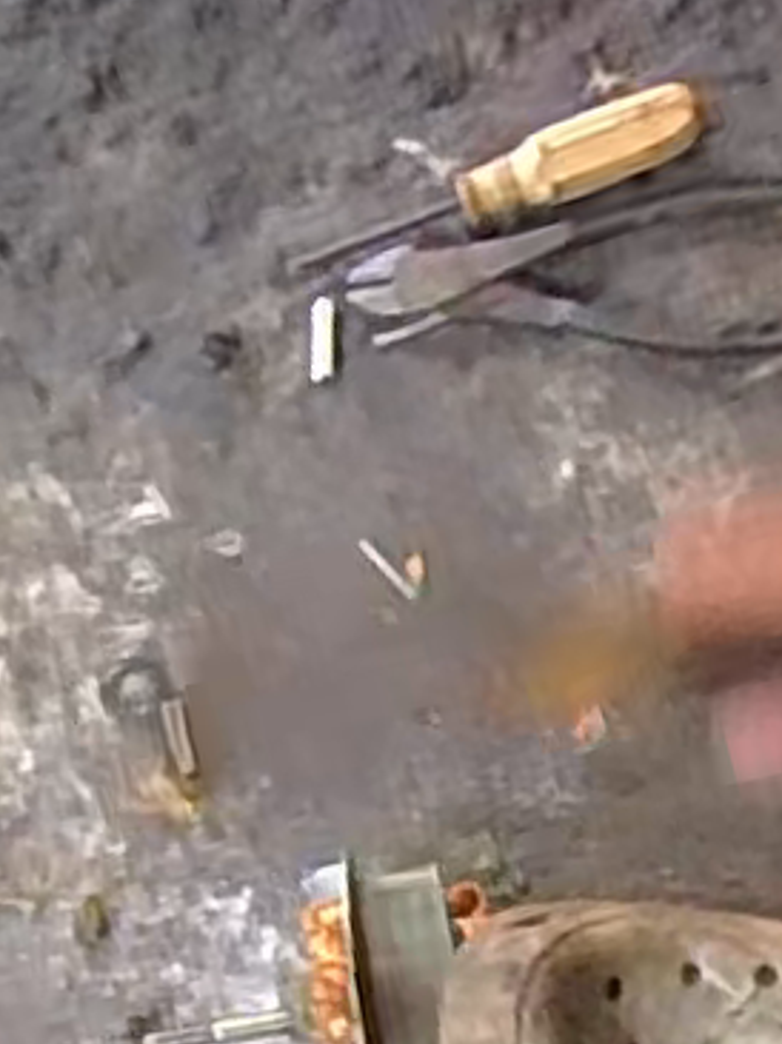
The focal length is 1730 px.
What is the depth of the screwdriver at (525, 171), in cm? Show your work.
Edges: (296, 278), (703, 98)
Physical span parallel to the image plane ~ 17.4 cm
Span in pixels = sqrt((703 - 296)**2 + (278 - 98)**2) = 445 px
Depth = focal length * physical span / span in pixels = 1730 * 17.4 / 445 = 67.6 cm
